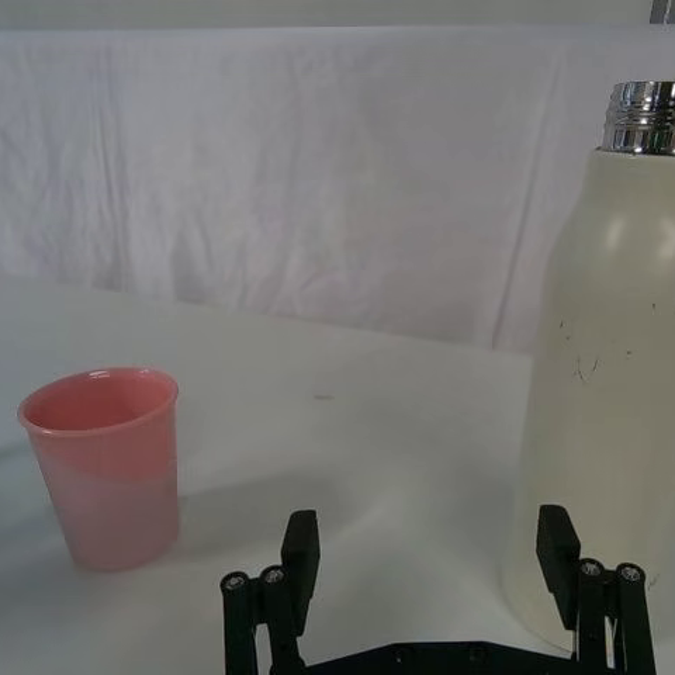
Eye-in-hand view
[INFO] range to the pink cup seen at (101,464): 24.1 cm
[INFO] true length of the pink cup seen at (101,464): 9.9 cm
